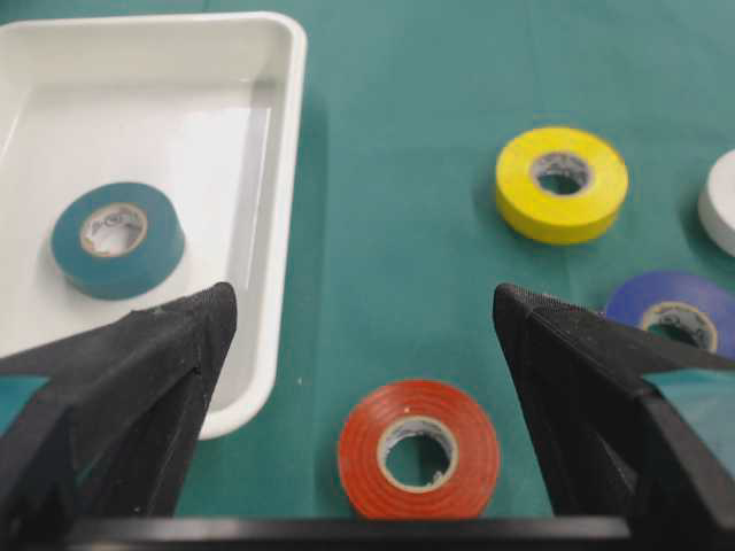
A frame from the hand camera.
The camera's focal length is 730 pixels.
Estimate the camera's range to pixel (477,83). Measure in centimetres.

49.4 cm

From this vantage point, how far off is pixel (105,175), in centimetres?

46.5 cm

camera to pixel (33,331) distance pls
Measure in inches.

15.8 in

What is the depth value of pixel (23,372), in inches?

4.0 in

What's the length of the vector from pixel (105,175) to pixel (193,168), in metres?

0.057 m

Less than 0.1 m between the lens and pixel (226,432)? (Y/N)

N

